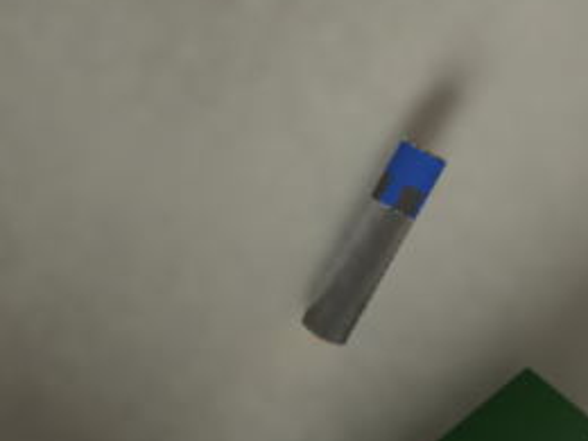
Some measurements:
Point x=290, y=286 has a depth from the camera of 0.185 m.
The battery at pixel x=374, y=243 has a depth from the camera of 0.178 m.
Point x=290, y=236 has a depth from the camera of 0.180 m.
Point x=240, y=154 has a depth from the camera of 0.168 m.
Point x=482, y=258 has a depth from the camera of 0.207 m.
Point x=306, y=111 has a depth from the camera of 0.171 m.
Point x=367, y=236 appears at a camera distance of 0.179 m.
